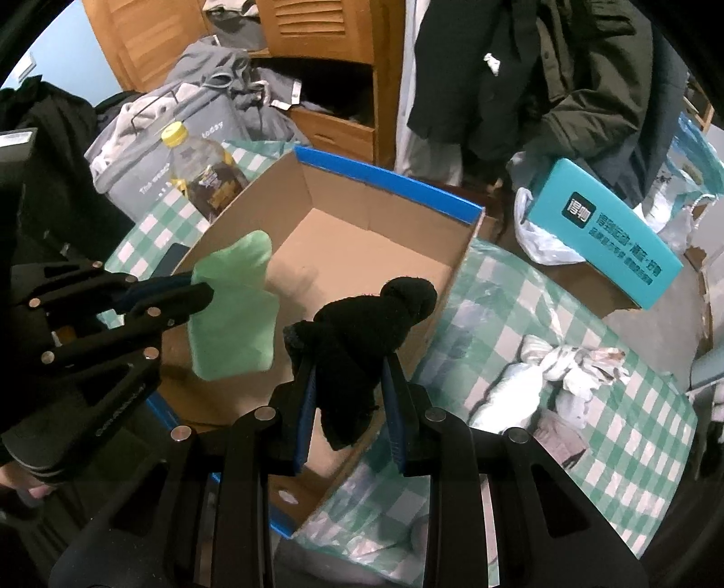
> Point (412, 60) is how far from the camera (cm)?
42 centimeters
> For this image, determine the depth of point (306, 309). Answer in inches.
13 inches
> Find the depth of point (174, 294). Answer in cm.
13 centimeters
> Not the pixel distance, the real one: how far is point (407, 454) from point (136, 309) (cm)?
14 centimeters
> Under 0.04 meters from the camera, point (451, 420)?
no
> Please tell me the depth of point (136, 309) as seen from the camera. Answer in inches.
4 inches
